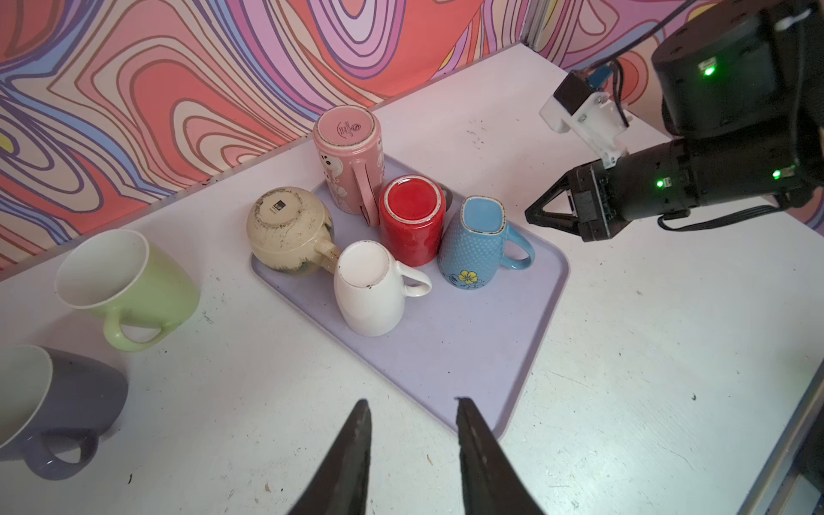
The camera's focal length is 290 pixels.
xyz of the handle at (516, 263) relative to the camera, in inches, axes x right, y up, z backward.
5.5, -0.5, -15.6
